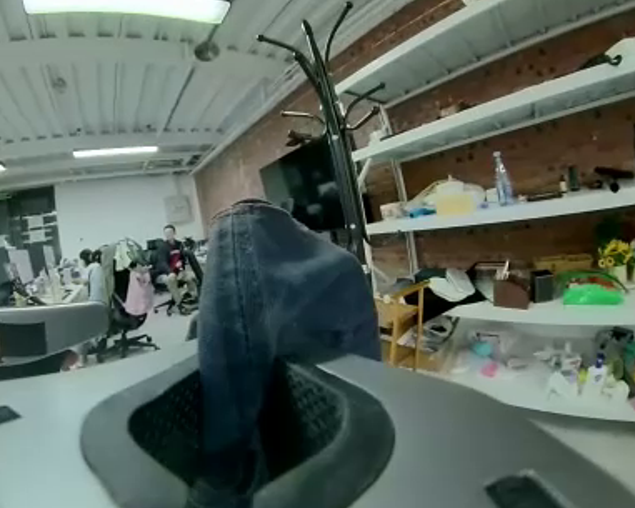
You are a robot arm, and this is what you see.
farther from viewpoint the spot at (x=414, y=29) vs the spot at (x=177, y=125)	the spot at (x=177, y=125)
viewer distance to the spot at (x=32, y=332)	0.3 ft
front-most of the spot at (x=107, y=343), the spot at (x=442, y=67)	the spot at (x=442, y=67)
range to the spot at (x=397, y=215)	4.8 ft
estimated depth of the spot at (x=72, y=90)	4.5 ft
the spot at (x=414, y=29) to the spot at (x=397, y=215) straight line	4.5 ft
